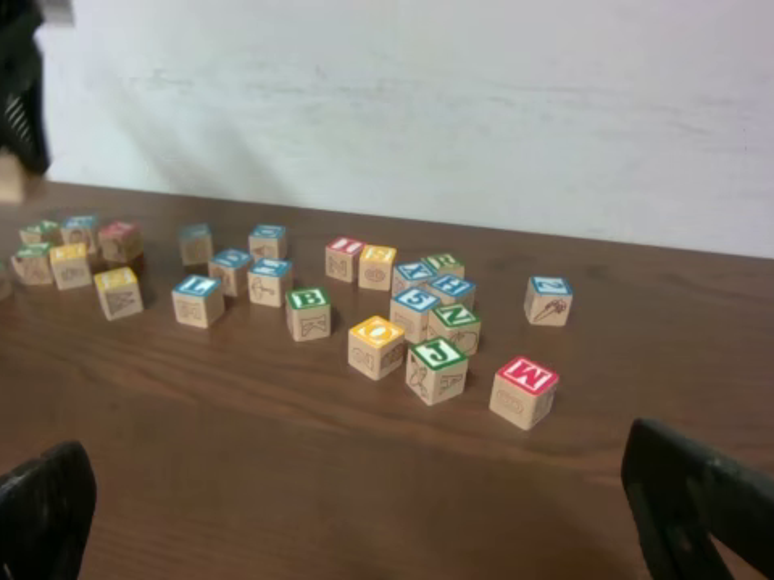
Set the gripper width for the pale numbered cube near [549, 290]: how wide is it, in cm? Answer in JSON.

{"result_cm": 3.6}

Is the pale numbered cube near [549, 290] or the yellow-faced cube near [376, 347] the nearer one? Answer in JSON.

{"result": "yellow-faced cube"}

